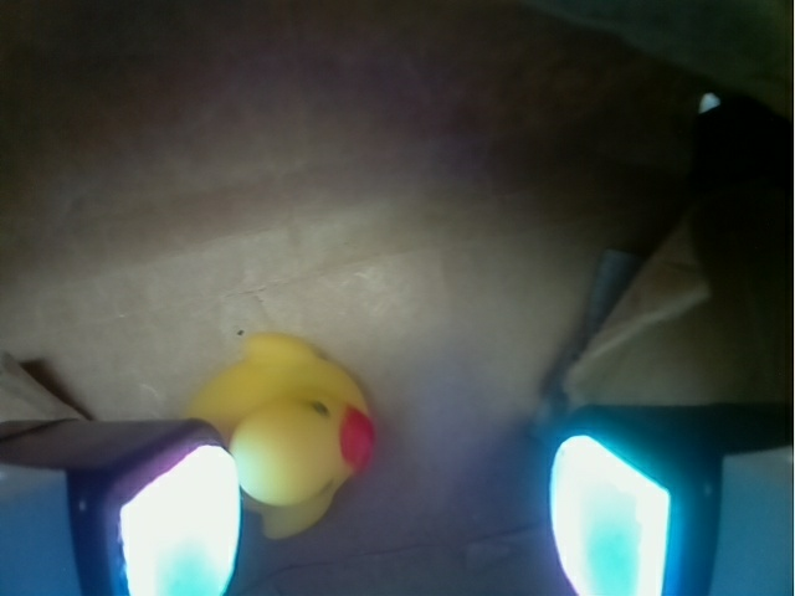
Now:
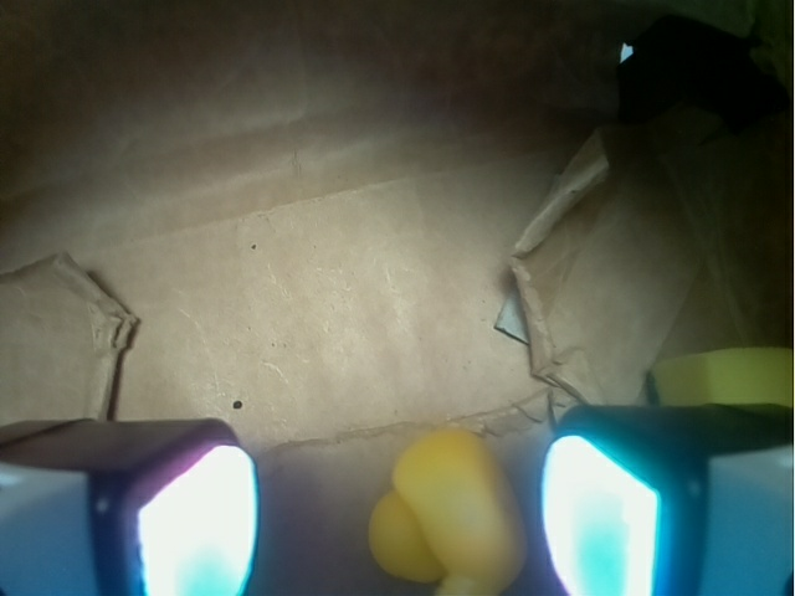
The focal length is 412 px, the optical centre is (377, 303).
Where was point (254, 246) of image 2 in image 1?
[240, 332]
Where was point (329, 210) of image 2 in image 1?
[334, 287]
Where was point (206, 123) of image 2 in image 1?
[174, 174]
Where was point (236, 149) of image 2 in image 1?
[215, 206]
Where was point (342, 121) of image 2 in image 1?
[351, 172]
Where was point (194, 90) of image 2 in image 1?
[155, 133]
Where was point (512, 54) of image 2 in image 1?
[573, 95]
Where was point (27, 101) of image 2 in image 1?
out of view
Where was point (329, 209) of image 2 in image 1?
[334, 285]
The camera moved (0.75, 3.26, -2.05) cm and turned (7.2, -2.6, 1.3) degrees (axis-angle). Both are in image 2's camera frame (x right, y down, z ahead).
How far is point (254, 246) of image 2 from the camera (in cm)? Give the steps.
In image 1: (240, 332)
Lens distortion: small
With the camera's turn undone = (240, 332) rotated by (-7.2, 2.6, -1.3) degrees = (260, 387)
Disparity in y = 387 − 246 = 141 px
Pixels from centre = 387 − 303 = 84 px
Depth = (focal length × move down − pixels from centre × move ahead) / disparity = (412 × 3.26 − 84 × (-2.05)) / 141 = (1343.12 − (-172.2)) / 141 = 1515.32 / 141 = 10.7 cm
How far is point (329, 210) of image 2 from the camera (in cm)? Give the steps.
In image 1: (334, 287)
Lens distortion: small
With the camera's turn undone = (334, 287) rotated by (-7.2, 2.6, -1.3) degrees = (353, 340)
Disparity in y = 340 − 210 = 130 px
Pixels from centre = 340 − 303 = 37 px
Depth = (focal length × move down − pixels from centre × move ahead) / disparity = (412 × 3.26 − 37 × (-2.05)) / 130 = (1343.12 − (-75.85)) / 130 = 1418.97 / 130 = 10.9 cm
